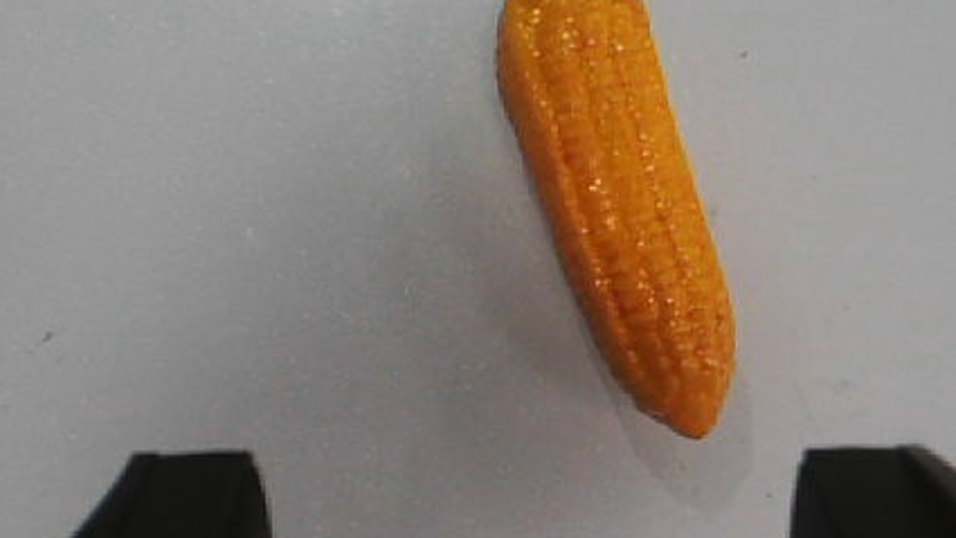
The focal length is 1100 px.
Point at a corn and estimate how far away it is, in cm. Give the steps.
Pixel: (615, 192)
Edge pixels: (549, 223), (696, 180)
Apparent size = √((696 - 549)² + (223 - 180)²) = 153 px
Real size ≈ 4.1 cm
Depth = focal length × real size / apparent size = 1100 × 4.1 / 153 = 29.5 cm
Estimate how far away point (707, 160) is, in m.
0.336
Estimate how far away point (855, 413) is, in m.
0.313
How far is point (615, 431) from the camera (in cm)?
31.4
